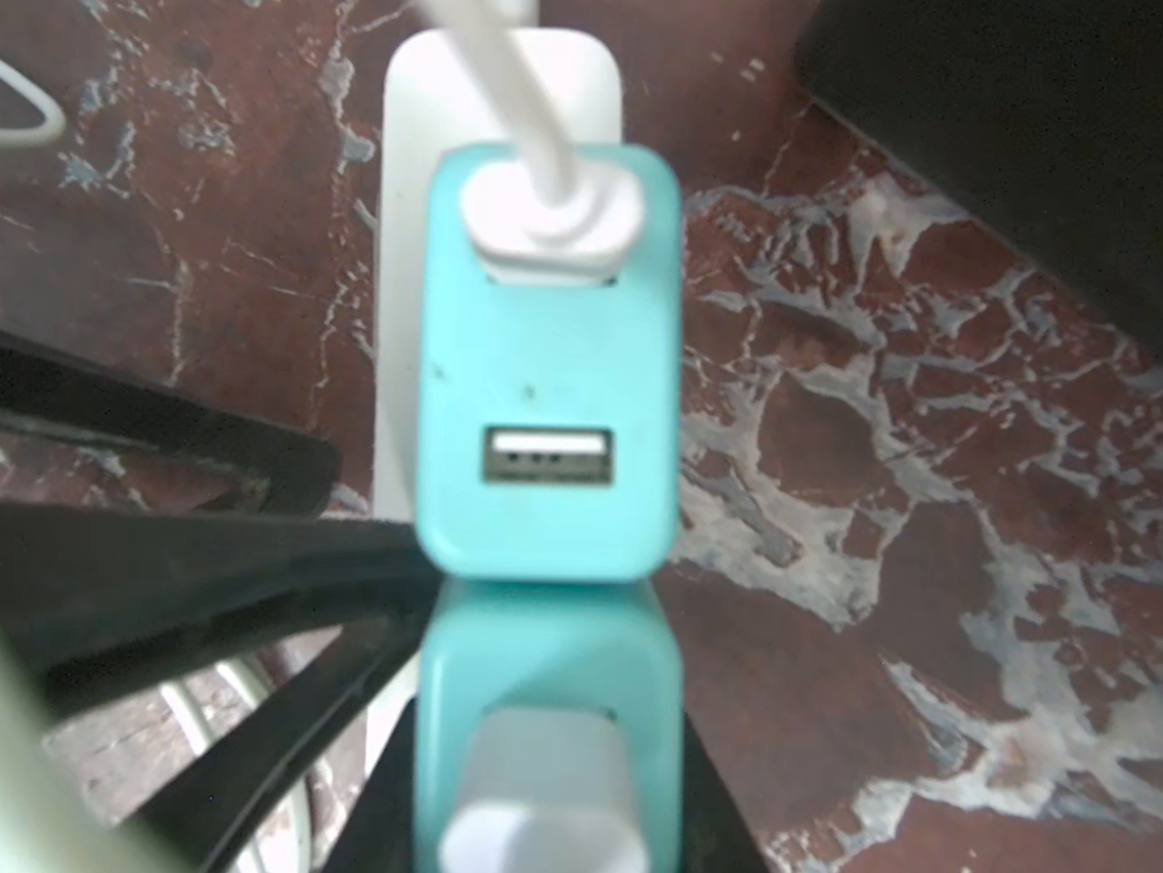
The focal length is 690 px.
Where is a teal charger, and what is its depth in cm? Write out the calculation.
Position in the image: (549, 389)
Opposite edges: (422, 361), (679, 365)
Size in pixels = sqrt((679 - 422)^2 + (365 - 361)^2) = 257 px
Real size: about 2.5 cm
Depth = focal length * real size / size in pixels = 690 * 2.5 / 257 = 6.7 cm
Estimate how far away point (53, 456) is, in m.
0.138
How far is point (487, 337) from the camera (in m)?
0.068
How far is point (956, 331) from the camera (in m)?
0.138
